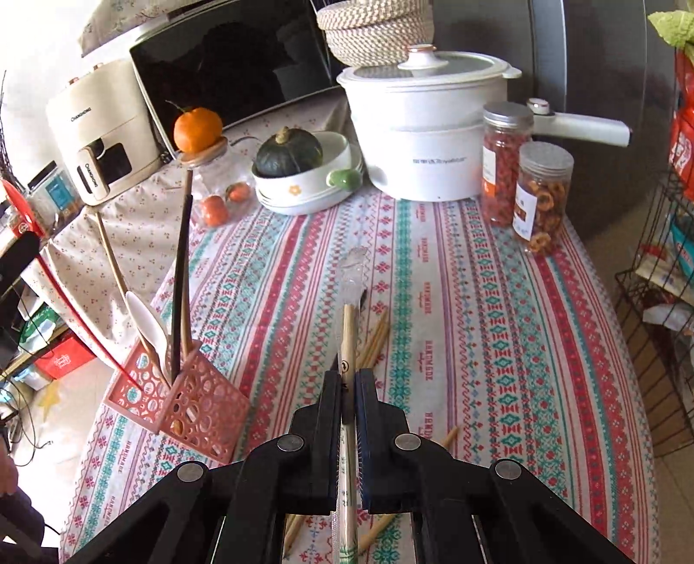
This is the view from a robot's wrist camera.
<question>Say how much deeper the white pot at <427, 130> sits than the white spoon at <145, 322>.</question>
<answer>4.7 in</answer>
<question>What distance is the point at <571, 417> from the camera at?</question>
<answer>7.9 in</answer>
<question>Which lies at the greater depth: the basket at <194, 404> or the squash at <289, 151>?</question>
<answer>the squash</answer>
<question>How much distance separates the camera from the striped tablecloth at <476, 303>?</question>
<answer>12.0 in</answer>
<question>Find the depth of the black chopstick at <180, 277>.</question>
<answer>6.8 in</answer>
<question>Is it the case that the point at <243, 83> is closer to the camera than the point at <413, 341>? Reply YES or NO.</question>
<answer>NO</answer>
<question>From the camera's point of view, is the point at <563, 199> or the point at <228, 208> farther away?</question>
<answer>the point at <228, 208></answer>
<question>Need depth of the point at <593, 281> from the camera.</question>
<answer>11.1 in</answer>
